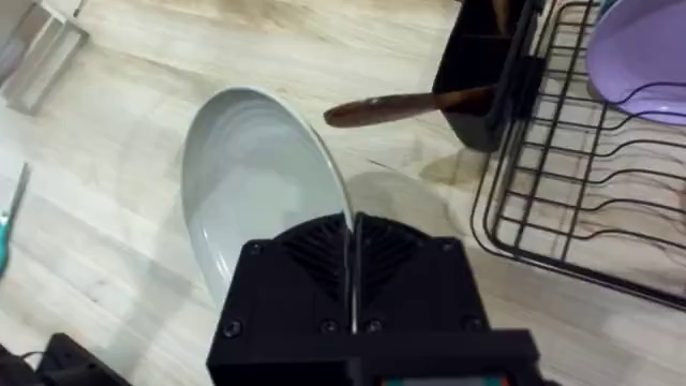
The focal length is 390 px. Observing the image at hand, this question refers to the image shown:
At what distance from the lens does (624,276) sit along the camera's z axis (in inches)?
14.25

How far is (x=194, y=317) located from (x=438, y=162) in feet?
1.194

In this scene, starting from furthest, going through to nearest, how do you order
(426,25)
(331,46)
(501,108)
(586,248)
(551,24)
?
(331,46), (426,25), (551,24), (586,248), (501,108)

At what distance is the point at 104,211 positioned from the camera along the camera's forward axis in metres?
0.598

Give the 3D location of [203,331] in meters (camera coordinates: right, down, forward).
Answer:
(-0.183, 0.183, 0.496)

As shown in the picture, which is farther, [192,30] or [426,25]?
[192,30]

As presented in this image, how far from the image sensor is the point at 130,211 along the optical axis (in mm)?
581

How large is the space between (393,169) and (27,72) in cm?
69.1

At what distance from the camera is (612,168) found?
1.262 feet

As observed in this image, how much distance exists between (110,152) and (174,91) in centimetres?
14.3

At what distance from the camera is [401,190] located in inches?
17.73

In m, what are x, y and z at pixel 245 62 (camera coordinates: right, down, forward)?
(-0.148, -0.182, 0.571)

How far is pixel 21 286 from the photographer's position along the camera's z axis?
2.042 feet

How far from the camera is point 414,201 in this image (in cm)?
44.3

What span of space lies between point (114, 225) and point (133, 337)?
0.548ft

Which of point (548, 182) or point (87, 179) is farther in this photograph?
point (87, 179)

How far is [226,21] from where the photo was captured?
603 millimetres

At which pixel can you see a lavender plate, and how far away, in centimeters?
(643, 54), 34.3 centimeters
